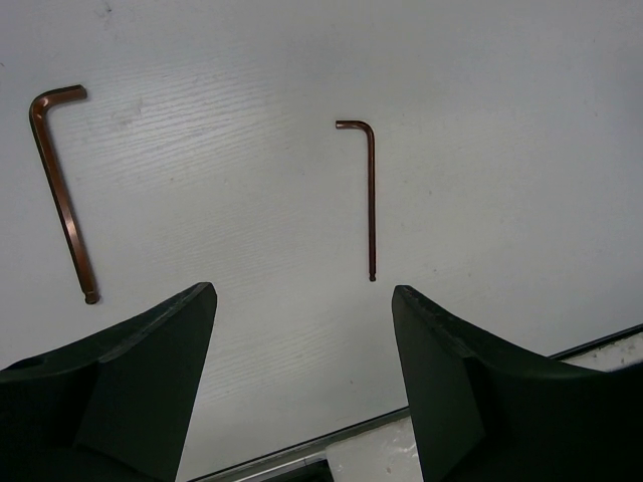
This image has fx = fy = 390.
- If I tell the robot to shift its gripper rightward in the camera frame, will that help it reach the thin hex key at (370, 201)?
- yes
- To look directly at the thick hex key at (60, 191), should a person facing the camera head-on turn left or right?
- right
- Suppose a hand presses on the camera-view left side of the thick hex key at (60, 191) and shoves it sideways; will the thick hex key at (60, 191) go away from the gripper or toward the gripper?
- toward the gripper
